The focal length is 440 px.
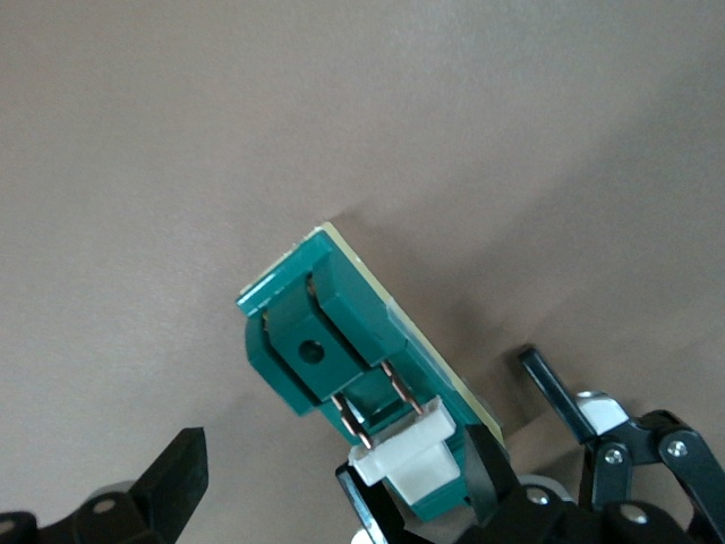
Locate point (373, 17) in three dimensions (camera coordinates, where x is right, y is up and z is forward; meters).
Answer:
(0.003, 0.093, 0.159)

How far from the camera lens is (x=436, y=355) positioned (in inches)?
7.19

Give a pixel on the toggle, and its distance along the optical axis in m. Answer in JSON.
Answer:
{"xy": [408, 458], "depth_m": 0.151}

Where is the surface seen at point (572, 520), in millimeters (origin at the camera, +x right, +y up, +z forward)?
(47, -56, 99)

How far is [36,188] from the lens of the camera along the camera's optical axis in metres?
0.187

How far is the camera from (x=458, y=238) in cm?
17.6

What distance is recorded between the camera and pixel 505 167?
167mm

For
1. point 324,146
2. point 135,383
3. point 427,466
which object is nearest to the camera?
point 427,466

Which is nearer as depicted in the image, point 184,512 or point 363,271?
point 184,512

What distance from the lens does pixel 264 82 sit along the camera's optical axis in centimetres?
16.8

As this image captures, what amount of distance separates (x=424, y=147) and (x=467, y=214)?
0.031 meters

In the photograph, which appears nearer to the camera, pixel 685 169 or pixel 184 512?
pixel 184 512

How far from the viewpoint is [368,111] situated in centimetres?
16.7

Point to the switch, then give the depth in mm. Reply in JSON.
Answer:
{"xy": [340, 329], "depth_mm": 141}

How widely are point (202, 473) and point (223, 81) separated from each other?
0.143m

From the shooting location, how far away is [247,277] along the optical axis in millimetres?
189

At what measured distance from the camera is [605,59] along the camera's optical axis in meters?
0.155

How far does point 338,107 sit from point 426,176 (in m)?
0.043
